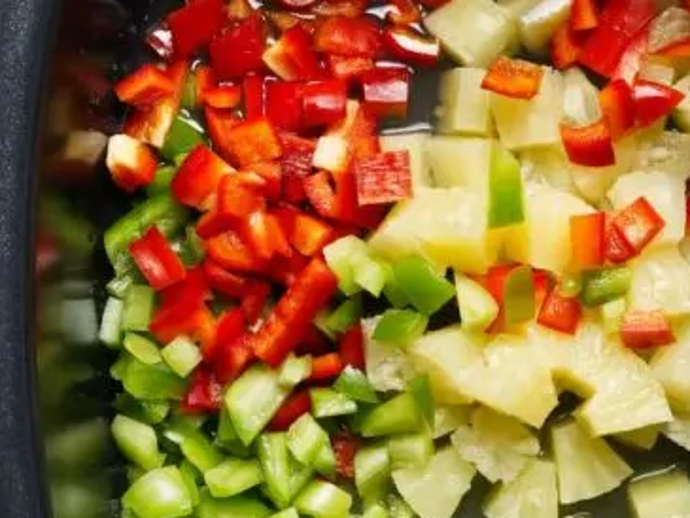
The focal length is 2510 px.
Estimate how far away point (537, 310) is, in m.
0.638
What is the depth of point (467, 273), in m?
0.636
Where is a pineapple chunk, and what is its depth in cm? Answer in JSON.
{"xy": [437, 229], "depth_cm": 62.8}
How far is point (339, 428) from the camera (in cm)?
64.9
